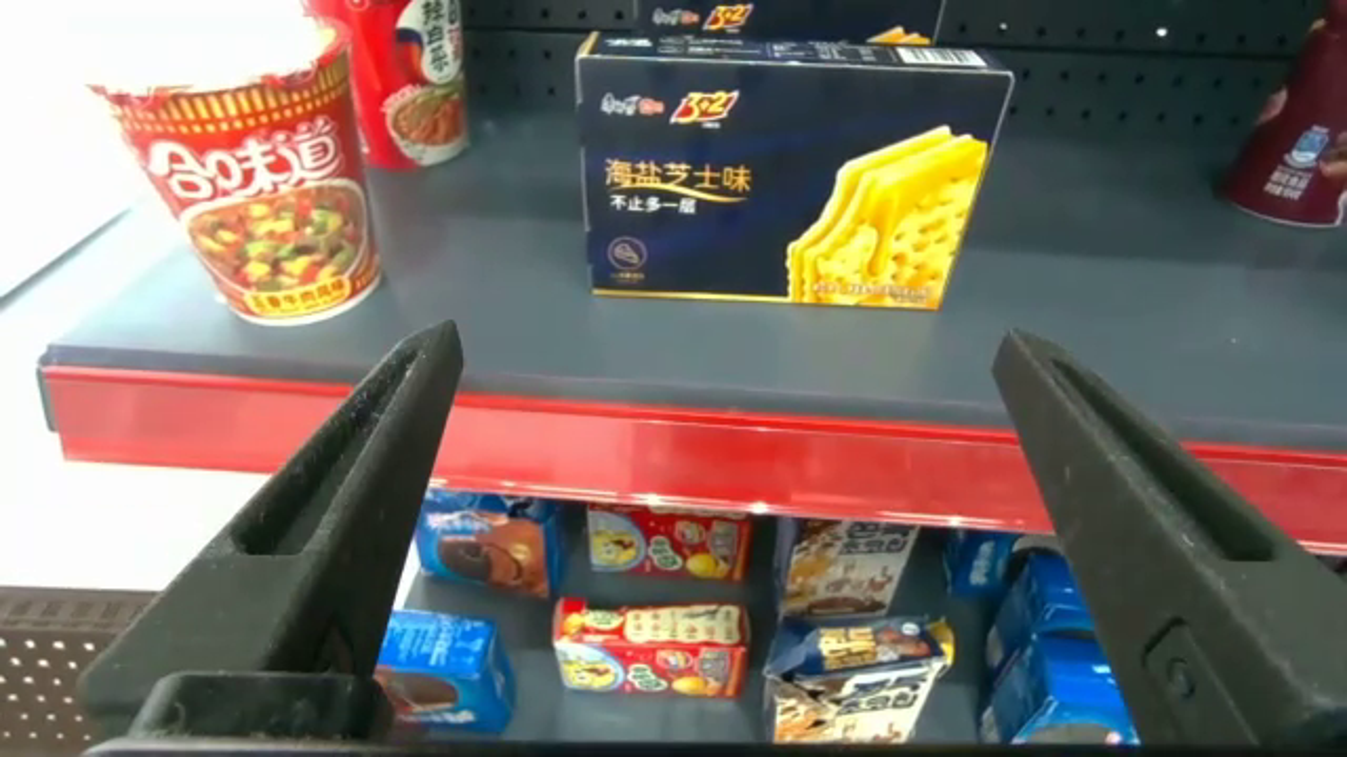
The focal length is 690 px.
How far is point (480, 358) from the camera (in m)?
0.264
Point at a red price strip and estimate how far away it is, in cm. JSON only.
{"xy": [695, 446], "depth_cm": 25.4}
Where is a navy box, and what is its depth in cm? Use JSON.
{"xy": [790, 169], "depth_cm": 25.8}
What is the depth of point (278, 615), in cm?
7.0
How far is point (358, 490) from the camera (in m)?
0.088
